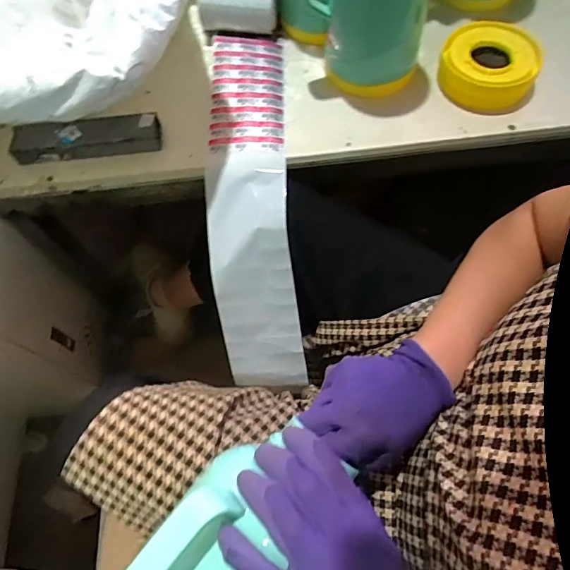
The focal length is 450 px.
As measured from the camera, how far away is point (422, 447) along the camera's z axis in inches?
15.25

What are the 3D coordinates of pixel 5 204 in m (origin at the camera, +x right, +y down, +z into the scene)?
(-0.394, -0.114, 0.634)

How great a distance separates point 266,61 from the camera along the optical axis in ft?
2.22

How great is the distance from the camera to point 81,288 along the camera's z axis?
87.5 centimetres

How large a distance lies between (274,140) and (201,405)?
0.37 meters

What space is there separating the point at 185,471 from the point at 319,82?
1.792 feet

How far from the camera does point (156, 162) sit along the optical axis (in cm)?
61.5

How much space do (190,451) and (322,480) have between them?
16.0 cm

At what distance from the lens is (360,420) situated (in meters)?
0.35

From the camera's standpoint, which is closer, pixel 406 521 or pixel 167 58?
pixel 406 521

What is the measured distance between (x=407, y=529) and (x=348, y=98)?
54.8cm

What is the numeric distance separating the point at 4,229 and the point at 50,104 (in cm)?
36.3

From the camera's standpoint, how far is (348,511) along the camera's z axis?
31.4 cm

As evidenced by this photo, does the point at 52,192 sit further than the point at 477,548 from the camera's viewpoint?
Yes

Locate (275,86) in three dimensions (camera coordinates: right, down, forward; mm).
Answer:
(-14, -292, 663)

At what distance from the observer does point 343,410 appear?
361mm

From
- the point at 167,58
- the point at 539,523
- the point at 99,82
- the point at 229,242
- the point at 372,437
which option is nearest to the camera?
the point at 539,523

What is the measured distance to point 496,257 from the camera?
429mm

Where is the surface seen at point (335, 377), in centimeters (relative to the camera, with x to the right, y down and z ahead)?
(4.4, 8.1, 39.1)

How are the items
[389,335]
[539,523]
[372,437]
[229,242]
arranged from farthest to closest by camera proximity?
1. [229,242]
2. [389,335]
3. [372,437]
4. [539,523]

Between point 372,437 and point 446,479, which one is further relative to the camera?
point 372,437

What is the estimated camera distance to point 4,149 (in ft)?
1.98

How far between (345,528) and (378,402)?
0.10 meters
